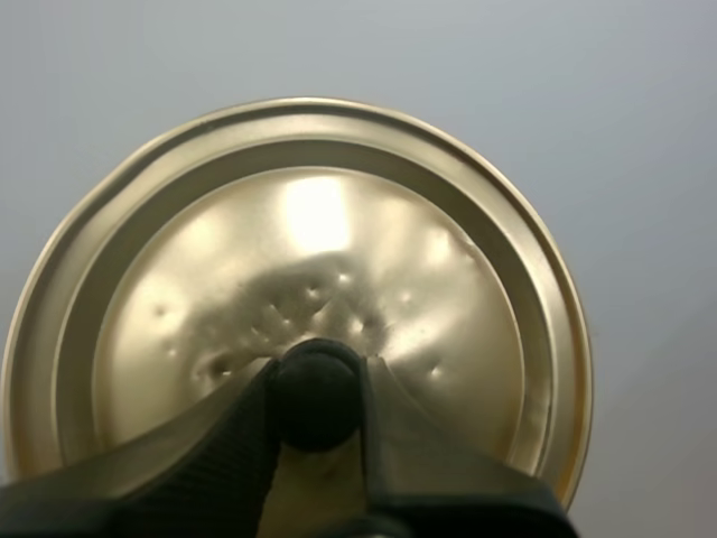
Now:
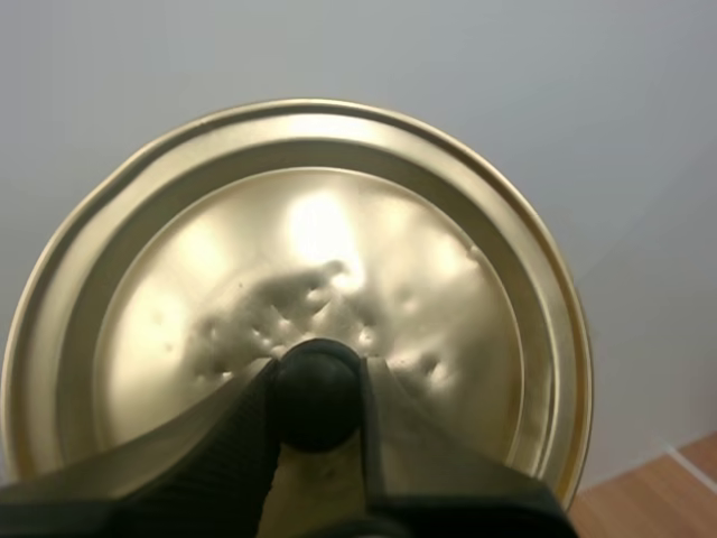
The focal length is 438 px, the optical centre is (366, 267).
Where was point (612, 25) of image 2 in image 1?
[629, 163]
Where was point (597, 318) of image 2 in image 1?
[646, 426]
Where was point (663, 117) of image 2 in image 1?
[688, 236]
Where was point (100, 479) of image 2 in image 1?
on the gripper
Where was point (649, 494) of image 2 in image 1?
out of view
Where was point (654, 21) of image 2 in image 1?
[667, 159]
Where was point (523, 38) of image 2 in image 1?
[550, 178]
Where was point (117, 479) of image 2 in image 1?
on the gripper
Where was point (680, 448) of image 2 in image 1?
out of view
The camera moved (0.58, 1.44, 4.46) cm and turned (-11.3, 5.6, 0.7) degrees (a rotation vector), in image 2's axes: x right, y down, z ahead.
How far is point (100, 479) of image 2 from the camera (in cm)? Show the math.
In image 1: it moves with the camera, so can't triangulate
Depth: about 6.2 cm
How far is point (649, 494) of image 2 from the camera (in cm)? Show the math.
In image 1: out of view, so can't triangulate
Depth: about 52.0 cm
